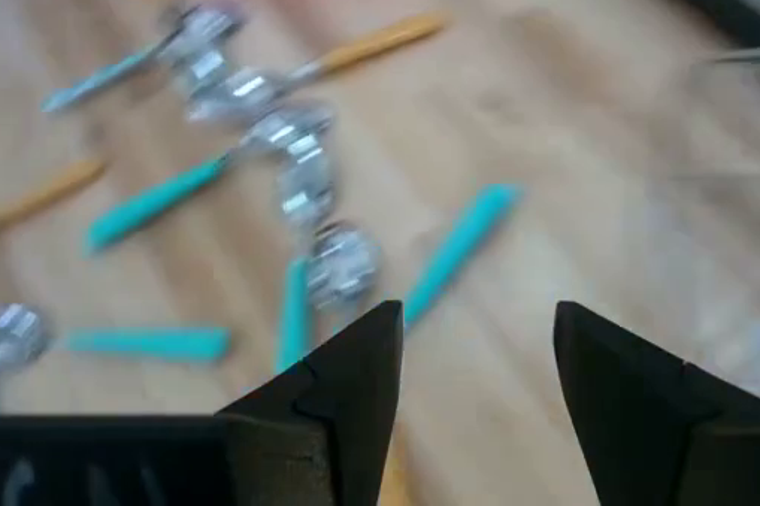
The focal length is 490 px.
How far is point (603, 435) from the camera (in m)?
0.082
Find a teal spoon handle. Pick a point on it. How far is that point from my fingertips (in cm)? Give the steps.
Where the fingertips would meet: at (482, 321), depth ≈ 10.9 cm
Teal spoon handle: at (164, 194), depth ≈ 33.6 cm
Ahead = object depth - fingertip depth = 33.6 - 10.9 = 22.7 cm
Right of the fingertips ≈ -20.0 cm
Down from the fingertips ≈ -5.0 cm
Straight-line distance = sqrt(ahead^2 + right^2 + down^2) = sqrt(22.7^2 + (-20.0)^2 + (-5.0)^2) = 30.7 cm
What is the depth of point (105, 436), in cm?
3.4
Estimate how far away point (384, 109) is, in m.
0.343
